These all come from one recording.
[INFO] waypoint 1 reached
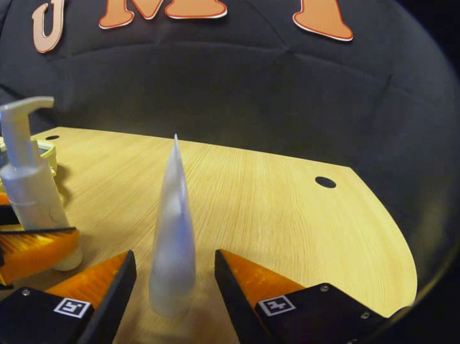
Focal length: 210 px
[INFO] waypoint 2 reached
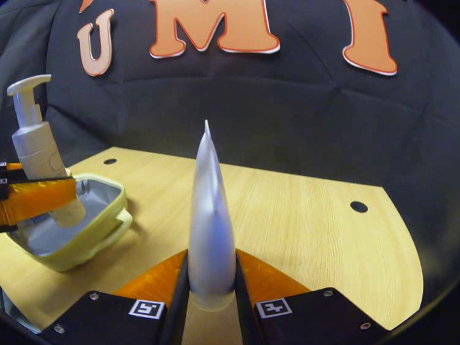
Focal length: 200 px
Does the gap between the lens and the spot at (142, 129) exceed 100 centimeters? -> no
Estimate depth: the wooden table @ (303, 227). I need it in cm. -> 37.9
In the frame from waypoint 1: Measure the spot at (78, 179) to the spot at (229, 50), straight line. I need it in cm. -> 45.9
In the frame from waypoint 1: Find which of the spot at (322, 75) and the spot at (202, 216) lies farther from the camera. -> spot at (322, 75)
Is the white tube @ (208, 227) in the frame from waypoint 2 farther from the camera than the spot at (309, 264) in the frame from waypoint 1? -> no
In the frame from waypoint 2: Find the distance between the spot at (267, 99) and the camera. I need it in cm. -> 45.2
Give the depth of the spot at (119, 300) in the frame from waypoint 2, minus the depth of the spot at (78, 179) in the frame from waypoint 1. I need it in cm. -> -25.2
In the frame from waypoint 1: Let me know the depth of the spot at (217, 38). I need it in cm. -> 37.6
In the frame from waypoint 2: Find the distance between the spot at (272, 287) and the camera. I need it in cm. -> 9.1
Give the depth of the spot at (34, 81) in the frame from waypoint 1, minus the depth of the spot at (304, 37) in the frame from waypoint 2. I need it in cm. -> 10.9
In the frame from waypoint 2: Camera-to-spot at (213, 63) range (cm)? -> 42.3
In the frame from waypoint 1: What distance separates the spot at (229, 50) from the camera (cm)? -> 39.5
